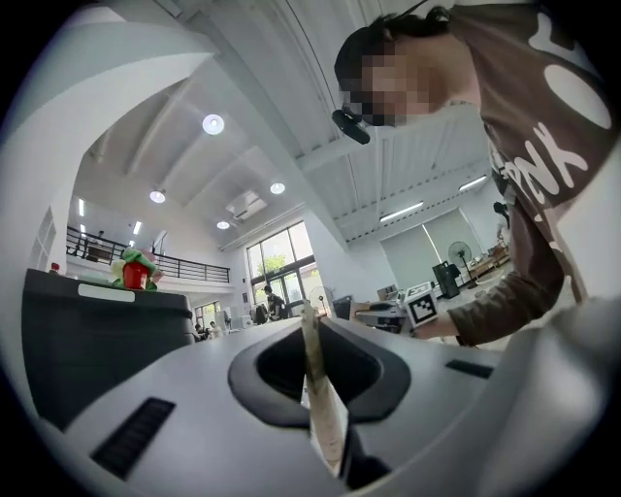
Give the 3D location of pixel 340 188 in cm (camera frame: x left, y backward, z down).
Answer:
(-49.9, -244.8, -101.2)

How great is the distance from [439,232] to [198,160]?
8644 millimetres

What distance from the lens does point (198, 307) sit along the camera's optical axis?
23.023ft

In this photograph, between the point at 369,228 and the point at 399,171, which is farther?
the point at 369,228

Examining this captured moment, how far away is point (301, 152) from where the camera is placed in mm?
1628

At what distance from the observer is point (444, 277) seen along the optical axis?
342.5cm

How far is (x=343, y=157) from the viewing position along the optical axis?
6.019 ft

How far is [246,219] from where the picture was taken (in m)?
6.534

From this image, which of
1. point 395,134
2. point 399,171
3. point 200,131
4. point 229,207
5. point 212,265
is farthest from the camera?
point 212,265

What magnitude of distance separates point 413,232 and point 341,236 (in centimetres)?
285.3

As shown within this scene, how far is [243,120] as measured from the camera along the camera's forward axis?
926mm

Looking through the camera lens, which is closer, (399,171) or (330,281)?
(399,171)

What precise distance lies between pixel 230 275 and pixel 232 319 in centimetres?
457.1

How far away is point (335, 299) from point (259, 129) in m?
4.894

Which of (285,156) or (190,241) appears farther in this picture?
(190,241)

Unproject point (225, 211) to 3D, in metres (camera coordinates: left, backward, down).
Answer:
(3.967, -6.103, -1.627)

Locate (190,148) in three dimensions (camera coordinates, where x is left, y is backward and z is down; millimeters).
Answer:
(3843, -3336, -3131)

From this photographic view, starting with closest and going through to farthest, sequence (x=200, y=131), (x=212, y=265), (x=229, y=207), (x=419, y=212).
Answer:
(x=200, y=131) → (x=419, y=212) → (x=229, y=207) → (x=212, y=265)

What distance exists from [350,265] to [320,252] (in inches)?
47.19

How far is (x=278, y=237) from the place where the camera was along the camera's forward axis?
644.9 centimetres

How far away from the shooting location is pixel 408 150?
1875mm

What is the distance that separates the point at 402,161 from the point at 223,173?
5.577m

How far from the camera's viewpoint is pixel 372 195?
2.901 m
